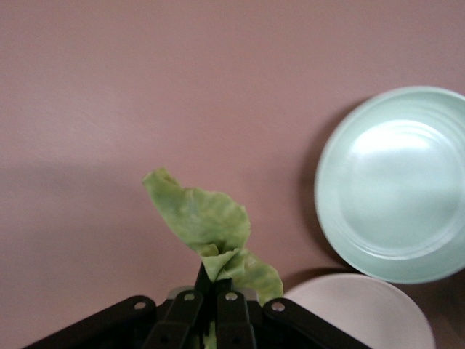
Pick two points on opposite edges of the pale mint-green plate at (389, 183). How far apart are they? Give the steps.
True size ≈ 19.5 cm
Opposite edges: (390, 91), (390, 281)
Apparent size = 281 - 91 = 190 px
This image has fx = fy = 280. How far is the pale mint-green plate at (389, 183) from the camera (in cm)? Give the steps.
Distance from the camera = focal length * true size / apparent size = 280 * 19.5 / 190 = 28.7 cm
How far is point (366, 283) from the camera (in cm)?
29.9
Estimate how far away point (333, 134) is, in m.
0.30
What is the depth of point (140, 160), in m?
0.30
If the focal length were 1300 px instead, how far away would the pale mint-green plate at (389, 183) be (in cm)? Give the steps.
Distance from the camera = focal length * true size / apparent size = 1300 * 19.5 / 190 = 133.4 cm
